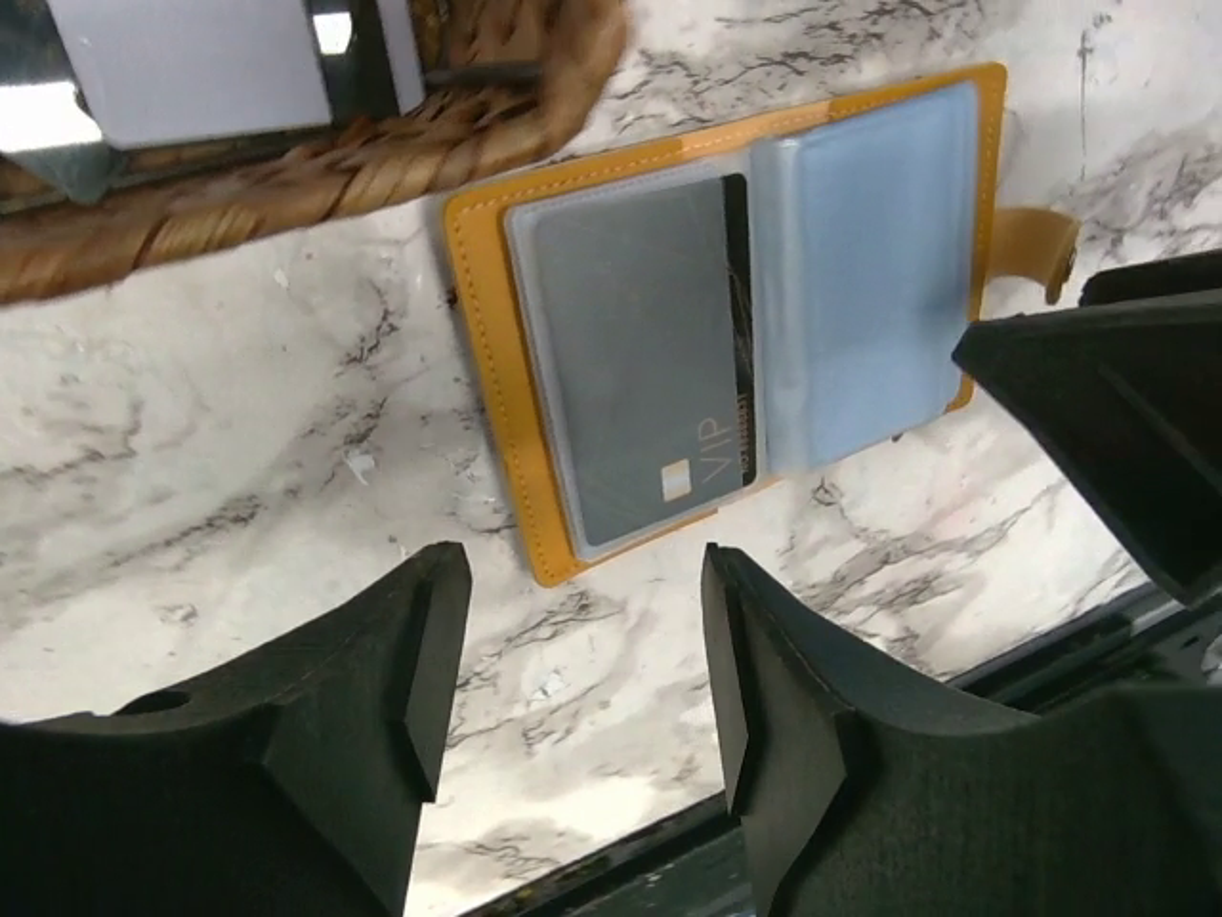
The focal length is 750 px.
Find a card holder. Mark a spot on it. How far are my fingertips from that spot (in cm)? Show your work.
Where the fingertips would meet: pixel (583, 562), depth ≈ 14.9 cm
Card holder: pixel (783, 268), depth ≈ 19.0 cm
Ahead = object depth - fingertip depth = 19.0 - 14.9 = 4.1 cm
Right of the fingertips ≈ 4.9 cm
Down from the fingertips ≈ -6.9 cm
Distance = √(ahead² + right² + down²) = √(4.1² + 4.9² + (-6.9)²) = 9.4 cm
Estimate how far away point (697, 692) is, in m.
0.26
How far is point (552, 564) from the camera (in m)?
0.20
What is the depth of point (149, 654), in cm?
17.0
